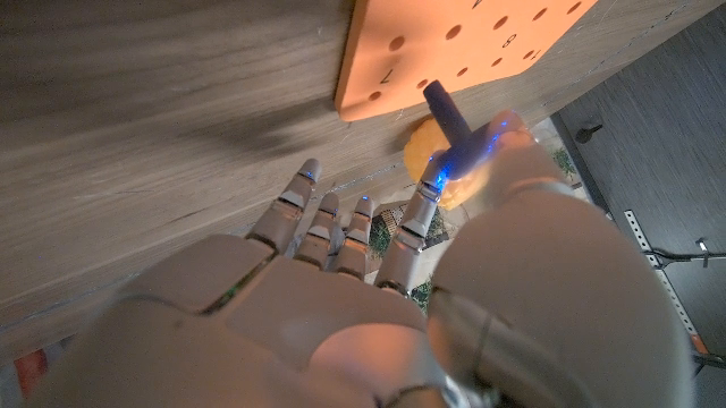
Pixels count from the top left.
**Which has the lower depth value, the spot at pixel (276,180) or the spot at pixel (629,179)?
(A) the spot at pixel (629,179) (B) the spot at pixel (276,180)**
(B) the spot at pixel (276,180)

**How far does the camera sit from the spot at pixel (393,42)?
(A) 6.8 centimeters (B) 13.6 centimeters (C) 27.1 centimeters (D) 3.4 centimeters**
(B) 13.6 centimeters

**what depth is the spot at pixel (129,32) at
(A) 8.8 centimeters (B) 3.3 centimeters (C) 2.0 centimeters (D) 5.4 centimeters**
(A) 8.8 centimeters

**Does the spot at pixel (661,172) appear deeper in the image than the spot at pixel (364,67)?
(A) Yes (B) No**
(A) Yes

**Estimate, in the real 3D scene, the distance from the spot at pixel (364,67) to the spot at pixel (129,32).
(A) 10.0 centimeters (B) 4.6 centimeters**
(A) 10.0 centimeters

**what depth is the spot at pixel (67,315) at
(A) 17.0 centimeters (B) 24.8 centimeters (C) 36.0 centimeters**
(C) 36.0 centimeters

